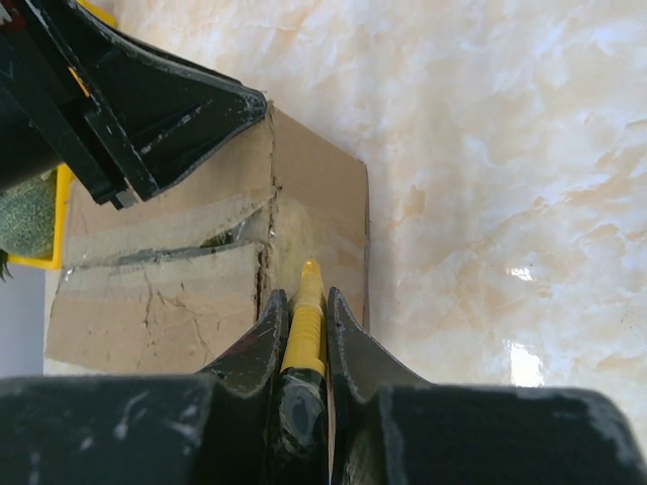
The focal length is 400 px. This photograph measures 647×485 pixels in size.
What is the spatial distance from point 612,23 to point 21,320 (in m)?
0.87

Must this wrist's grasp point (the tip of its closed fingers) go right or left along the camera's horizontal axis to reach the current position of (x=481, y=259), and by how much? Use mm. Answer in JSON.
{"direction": "right", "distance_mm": 104}

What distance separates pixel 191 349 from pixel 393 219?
0.16m

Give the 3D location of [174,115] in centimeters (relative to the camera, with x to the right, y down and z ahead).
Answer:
(-7.2, -6.3, 19.1)

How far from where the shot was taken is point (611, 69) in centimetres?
21.4

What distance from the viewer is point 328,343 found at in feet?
0.33

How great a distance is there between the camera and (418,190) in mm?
278

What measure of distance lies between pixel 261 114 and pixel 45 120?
104 mm

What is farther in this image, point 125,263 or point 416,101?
point 125,263

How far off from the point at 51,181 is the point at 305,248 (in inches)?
17.68

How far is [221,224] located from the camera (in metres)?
0.24

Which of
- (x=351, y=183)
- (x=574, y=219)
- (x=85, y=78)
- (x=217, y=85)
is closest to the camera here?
(x=85, y=78)

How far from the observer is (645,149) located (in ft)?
0.67

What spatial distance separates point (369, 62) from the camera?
30.6 centimetres

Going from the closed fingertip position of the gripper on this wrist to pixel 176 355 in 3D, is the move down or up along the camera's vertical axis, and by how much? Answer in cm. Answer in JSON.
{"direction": "down", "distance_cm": 5.2}

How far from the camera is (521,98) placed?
240 mm

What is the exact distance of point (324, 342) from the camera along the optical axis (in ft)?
0.33

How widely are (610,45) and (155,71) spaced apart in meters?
0.24

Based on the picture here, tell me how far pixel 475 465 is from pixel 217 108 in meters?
0.20

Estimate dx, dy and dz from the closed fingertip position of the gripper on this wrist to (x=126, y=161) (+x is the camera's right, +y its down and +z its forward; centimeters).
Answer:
(-8.4, -5.8, 2.6)

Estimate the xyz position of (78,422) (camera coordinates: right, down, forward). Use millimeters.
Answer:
(-20, 14, 32)

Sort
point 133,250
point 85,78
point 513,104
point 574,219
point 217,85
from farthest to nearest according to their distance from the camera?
point 133,250 → point 513,104 → point 574,219 → point 217,85 → point 85,78

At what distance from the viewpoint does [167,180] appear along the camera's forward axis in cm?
19.5

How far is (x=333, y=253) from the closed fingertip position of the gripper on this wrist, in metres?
0.11

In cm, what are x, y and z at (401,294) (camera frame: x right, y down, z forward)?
(5.6, 3.5, 28.1)

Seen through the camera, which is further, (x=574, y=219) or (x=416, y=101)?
(x=416, y=101)

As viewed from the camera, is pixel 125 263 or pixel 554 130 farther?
pixel 125 263
